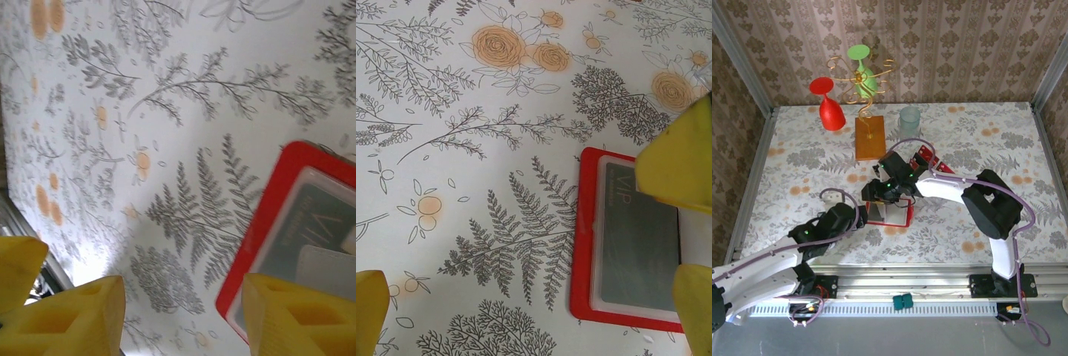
(1) How far does the dark card seen at [640, 246] sit from the gripper fingertips? Round it. Tell me briefly.
Solution: About 0.11 meters from the dark card seen at [640, 246].
